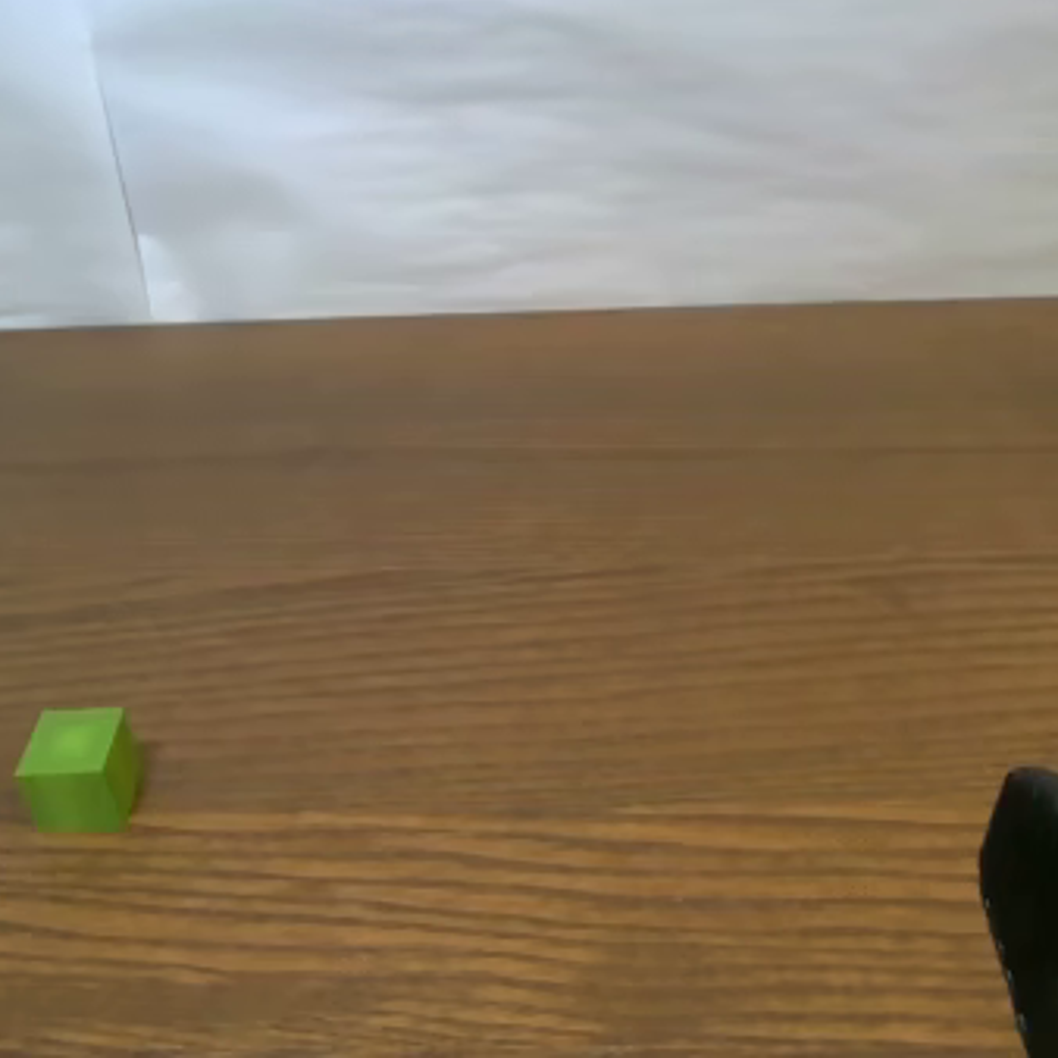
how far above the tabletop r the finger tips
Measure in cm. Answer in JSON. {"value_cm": 17.2}
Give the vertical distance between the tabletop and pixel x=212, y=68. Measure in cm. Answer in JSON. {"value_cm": 15.0}
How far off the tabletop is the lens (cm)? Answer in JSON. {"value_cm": 25.3}
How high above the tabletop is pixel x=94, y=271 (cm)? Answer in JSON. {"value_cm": 3.5}
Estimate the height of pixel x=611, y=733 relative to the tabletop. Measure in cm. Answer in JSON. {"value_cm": 0.0}
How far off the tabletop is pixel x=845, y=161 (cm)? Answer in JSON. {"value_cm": 8.5}
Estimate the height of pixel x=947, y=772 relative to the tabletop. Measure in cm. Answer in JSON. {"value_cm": 0.0}
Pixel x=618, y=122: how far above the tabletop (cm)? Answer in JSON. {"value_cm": 11.1}
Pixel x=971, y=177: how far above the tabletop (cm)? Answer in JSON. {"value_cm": 7.3}
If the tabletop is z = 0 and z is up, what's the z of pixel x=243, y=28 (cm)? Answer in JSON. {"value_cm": 16.9}
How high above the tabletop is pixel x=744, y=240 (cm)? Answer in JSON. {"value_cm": 4.0}
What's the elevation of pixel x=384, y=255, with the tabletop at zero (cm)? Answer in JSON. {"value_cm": 3.8}
